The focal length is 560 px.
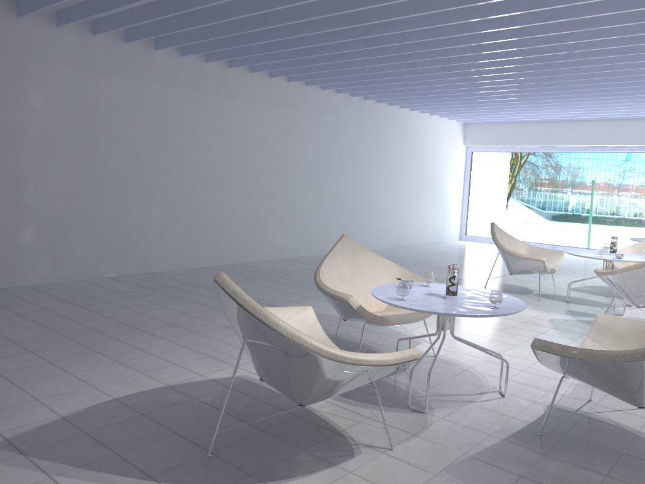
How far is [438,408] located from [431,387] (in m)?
0.29

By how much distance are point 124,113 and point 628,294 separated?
16.9ft

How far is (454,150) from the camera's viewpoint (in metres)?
11.4

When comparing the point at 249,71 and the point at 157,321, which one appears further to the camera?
the point at 249,71

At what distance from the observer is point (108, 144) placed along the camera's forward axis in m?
5.81

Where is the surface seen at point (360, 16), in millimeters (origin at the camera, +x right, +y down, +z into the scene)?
(321, -1895, 4700)

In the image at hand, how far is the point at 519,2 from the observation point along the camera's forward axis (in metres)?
4.17

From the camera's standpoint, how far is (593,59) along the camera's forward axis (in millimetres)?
5793

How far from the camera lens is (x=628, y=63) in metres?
5.89

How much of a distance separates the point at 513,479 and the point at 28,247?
481cm

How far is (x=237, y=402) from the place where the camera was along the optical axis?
2.82 m

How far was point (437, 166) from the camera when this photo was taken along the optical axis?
1098cm

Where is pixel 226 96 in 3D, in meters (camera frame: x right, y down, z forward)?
(-1.19, -1.79, 6.90)

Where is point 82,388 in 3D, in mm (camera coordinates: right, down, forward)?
(-1246, 761, 2904)

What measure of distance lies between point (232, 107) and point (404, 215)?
4375 mm

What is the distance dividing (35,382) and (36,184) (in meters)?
2.96

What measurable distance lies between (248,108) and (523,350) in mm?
4715

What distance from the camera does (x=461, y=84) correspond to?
752 cm

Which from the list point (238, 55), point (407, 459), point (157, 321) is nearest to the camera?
point (407, 459)

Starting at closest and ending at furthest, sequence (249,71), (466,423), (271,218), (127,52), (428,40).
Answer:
(466,423) → (428,40) → (127,52) → (249,71) → (271,218)

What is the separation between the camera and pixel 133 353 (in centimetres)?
351

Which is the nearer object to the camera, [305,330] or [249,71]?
[305,330]

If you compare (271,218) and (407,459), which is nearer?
(407,459)
